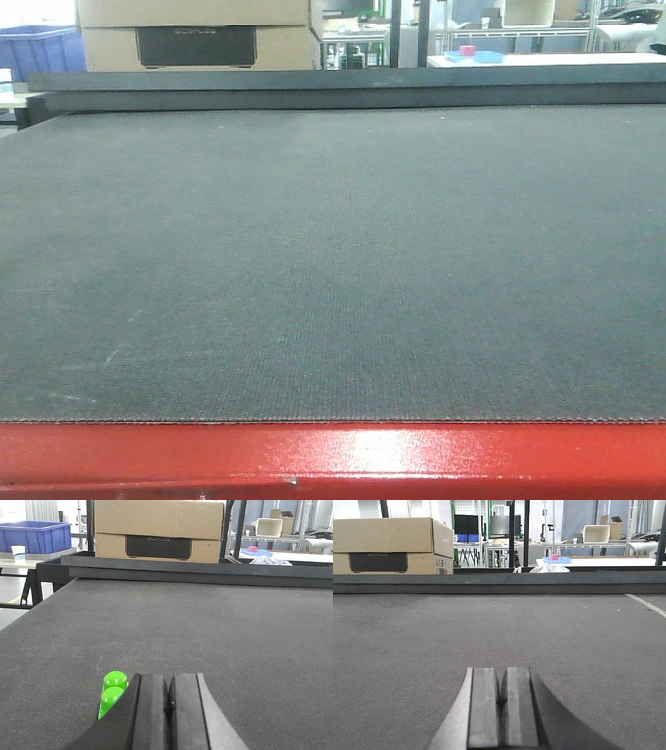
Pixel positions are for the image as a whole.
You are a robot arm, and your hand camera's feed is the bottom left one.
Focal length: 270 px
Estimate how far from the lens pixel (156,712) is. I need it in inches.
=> Roughly 3.3 in from the viewpoint.
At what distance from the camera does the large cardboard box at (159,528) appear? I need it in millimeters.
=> 942 mm from the camera.
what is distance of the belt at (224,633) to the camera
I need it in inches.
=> It's about 22.6 in away.
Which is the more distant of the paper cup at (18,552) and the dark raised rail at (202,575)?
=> It's the paper cup.
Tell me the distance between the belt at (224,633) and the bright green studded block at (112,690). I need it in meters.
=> Best guess: 0.335 m.
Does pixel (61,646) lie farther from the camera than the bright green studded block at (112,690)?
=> yes
